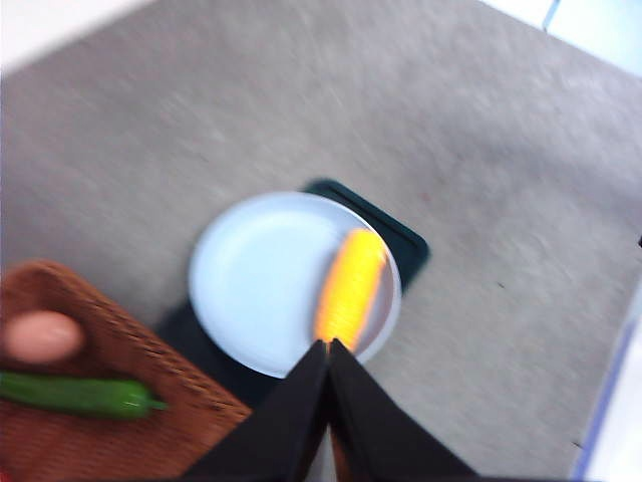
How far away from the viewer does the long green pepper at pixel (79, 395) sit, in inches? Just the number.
14.1
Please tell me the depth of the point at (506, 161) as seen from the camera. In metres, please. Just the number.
0.618
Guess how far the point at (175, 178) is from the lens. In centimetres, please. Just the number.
54.3
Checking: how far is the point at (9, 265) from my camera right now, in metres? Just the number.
0.454
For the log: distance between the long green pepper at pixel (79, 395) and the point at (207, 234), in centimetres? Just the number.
20.2
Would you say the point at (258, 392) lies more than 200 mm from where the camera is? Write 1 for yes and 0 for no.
1
